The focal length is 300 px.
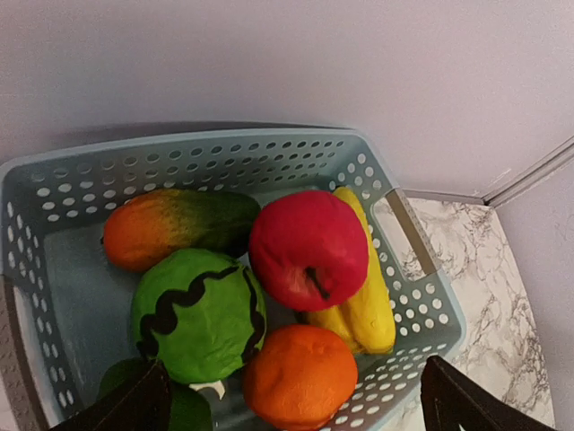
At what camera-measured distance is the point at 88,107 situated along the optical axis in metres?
0.17

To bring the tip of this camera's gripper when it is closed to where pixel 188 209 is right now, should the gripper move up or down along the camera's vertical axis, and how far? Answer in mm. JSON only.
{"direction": "up", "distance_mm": 61}

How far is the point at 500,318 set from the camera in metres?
0.40

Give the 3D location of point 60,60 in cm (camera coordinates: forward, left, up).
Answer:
(13.1, 14.3, 9.9)

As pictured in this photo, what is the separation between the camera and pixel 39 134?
0.17 m

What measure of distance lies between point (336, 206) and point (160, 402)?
0.14 meters

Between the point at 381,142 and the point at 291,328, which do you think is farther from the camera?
the point at 381,142

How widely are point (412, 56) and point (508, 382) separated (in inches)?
18.97

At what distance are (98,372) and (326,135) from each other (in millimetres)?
251

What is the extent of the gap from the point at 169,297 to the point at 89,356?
0.328 feet

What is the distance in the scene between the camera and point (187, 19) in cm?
14.2

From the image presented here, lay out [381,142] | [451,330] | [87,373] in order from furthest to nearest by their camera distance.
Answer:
[381,142] → [451,330] → [87,373]

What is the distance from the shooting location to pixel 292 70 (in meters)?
0.20

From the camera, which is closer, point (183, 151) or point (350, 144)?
point (183, 151)

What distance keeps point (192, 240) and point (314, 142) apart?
5.11 inches

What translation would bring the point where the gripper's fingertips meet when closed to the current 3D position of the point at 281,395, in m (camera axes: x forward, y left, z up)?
(0.056, 0.007, -0.043)

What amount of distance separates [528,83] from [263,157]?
1.057 feet

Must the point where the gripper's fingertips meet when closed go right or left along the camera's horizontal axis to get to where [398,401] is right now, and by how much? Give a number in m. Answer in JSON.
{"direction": "right", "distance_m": 0.065}

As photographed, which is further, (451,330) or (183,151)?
(451,330)

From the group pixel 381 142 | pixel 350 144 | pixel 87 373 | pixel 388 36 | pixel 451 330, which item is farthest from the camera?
pixel 381 142

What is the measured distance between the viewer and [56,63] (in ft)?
0.43

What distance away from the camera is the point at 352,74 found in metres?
0.21

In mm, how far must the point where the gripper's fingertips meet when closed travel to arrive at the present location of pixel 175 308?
67

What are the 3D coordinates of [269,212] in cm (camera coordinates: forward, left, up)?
(18.7, 1.4, 0.6)

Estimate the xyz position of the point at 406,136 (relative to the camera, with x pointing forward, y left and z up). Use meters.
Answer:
(0.308, -0.125, 0.093)

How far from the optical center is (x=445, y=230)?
0.42 metres

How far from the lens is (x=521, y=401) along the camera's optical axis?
1.135 feet
